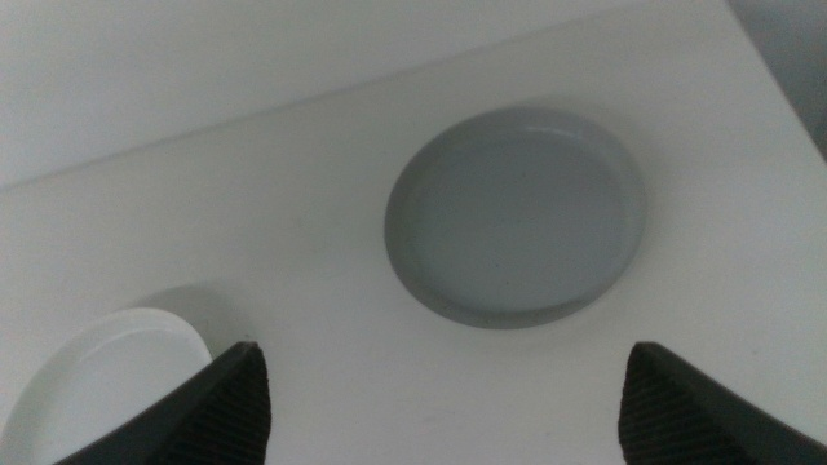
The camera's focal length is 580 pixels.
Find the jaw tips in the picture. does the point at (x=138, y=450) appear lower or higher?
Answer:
The point at (x=138, y=450) is lower in the picture.
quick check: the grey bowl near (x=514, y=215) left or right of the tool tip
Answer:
right
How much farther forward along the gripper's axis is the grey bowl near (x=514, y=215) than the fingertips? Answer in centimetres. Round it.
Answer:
Roughly 31 centimetres ahead of the tips.
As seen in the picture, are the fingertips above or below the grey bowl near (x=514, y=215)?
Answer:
The fingertips appear below the grey bowl near (x=514, y=215) in the picture.
